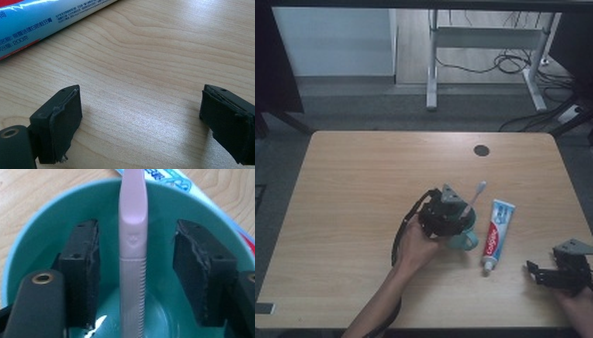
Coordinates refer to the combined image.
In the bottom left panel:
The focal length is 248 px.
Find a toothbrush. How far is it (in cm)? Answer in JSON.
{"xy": [132, 255], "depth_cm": 10.9}
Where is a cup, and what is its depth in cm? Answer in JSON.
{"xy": [51, 227], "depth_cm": 10.4}
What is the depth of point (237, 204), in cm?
23.8
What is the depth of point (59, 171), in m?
0.24
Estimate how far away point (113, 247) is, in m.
0.14
